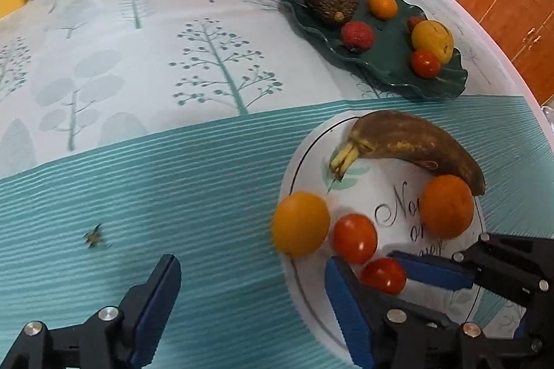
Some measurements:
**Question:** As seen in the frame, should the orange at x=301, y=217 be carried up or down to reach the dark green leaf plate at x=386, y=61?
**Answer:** up

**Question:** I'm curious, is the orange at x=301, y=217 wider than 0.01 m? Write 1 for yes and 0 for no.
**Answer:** 1

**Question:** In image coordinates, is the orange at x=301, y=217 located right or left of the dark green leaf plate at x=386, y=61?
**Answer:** left

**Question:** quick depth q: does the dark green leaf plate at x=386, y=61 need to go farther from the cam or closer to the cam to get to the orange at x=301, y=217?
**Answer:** closer

